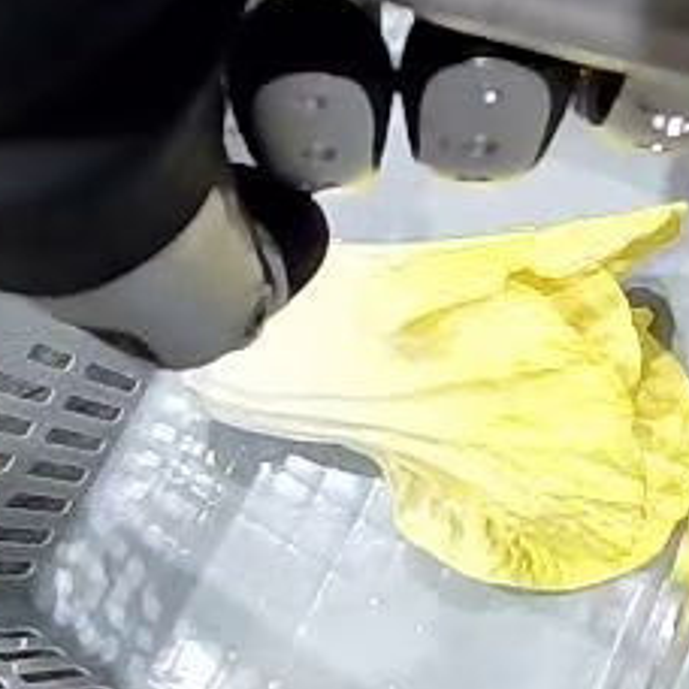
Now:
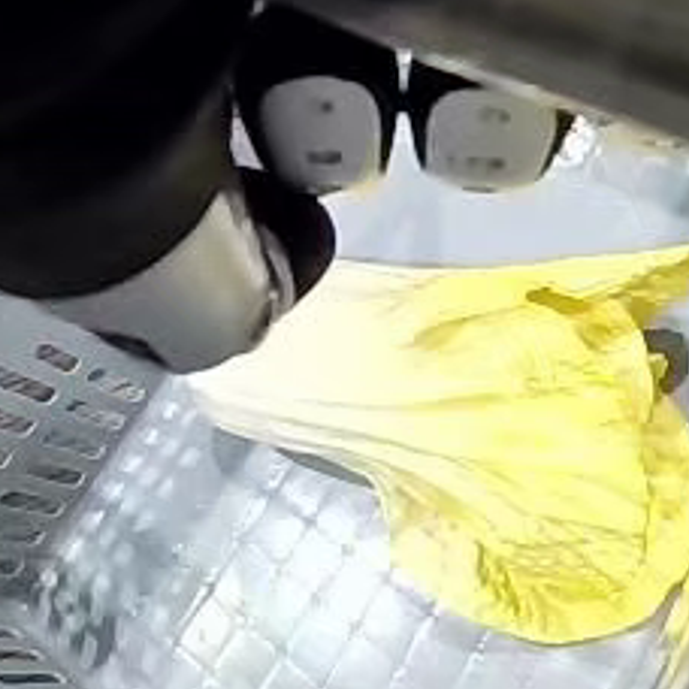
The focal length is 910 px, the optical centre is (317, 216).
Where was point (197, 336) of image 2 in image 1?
on the gripper
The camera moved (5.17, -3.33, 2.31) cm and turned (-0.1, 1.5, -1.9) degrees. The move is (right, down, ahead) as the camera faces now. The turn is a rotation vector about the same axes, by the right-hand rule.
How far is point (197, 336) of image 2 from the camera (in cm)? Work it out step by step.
Same point in image 1: it moves with the camera, so can't triangulate
Depth ≈ 10.3 cm
